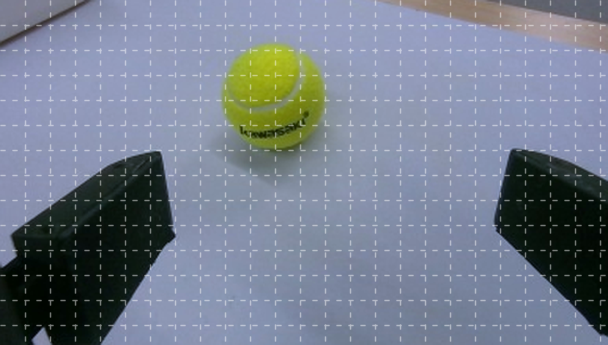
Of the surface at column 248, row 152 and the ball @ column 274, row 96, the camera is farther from the surface at column 248, row 152.
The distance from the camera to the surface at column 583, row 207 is 68 mm.
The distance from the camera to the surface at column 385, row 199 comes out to 213 mm.
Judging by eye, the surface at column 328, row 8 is 372 mm from the camera.
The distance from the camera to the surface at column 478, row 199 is 210 mm.
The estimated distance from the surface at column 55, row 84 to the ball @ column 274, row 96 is 233 mm.
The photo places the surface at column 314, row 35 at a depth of 338 mm.
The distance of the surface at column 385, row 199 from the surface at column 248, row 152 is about 100 mm.
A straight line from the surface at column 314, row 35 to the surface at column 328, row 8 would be 58 mm long.
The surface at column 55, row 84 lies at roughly 304 mm from the camera.
